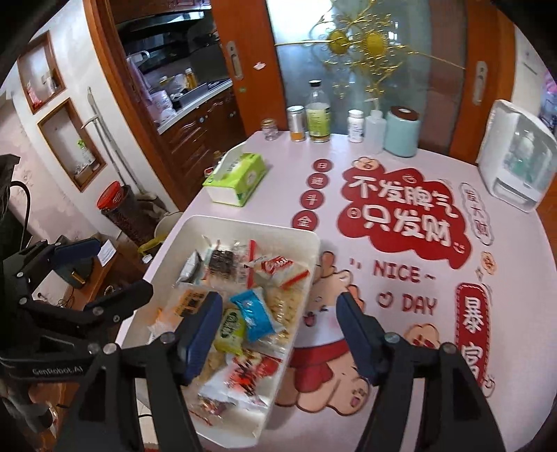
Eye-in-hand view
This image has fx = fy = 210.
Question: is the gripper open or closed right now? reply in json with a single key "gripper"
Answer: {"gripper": "open"}

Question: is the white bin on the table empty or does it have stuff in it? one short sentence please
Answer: the white bin has a bunch of packets in it.

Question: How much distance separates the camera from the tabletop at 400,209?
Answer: Looks like 409 millimeters.

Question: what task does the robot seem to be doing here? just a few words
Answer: picking snack packets from a bin

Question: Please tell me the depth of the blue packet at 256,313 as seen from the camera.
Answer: The camera is 270 millimeters from the blue packet at 256,313.

